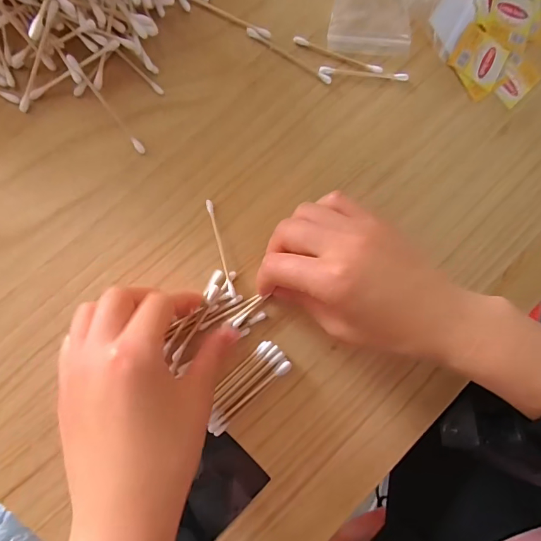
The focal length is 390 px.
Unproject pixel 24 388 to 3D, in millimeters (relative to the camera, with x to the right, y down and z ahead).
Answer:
(-162, 78, 259)

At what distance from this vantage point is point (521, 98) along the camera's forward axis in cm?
32.0

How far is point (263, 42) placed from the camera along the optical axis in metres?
0.287

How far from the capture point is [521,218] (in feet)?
1.051

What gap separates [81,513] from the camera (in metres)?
0.184

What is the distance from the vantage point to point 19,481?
0.850 feet

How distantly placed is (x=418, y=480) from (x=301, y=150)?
12.17 inches

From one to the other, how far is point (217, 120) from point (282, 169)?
0.059 metres

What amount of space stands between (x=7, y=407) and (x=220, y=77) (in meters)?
0.268

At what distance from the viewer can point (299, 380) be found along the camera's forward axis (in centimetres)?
29.0

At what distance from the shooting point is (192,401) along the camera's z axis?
0.208 metres

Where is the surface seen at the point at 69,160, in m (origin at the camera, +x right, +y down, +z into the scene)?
(-0.136, -0.075, 0.267)

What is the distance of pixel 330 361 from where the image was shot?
29.3cm

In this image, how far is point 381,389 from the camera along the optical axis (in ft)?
0.989

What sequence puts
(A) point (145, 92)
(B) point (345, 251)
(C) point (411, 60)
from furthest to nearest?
(C) point (411, 60), (A) point (145, 92), (B) point (345, 251)

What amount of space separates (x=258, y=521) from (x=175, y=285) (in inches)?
7.04

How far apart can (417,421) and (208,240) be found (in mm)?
212

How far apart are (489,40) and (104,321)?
35.4 cm

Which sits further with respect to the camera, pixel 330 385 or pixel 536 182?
pixel 536 182

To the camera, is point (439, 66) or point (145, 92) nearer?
point (145, 92)

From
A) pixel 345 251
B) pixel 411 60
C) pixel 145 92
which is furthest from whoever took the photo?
pixel 411 60

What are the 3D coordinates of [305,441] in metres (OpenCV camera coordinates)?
(0.026, 0.126, 0.291)
